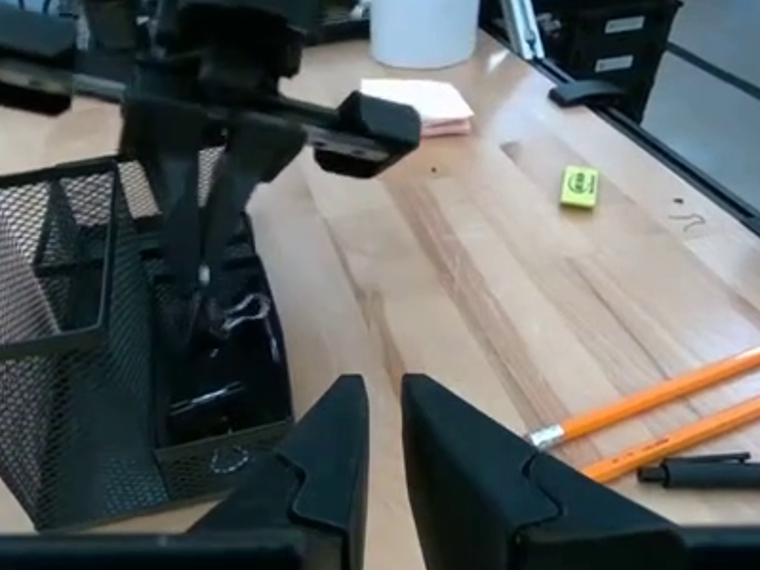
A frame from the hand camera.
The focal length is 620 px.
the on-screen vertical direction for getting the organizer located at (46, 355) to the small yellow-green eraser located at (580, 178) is up
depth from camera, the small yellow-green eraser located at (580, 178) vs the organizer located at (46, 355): farther
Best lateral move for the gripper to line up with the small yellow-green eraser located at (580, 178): right.
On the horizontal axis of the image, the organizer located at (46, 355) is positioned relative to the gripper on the left.
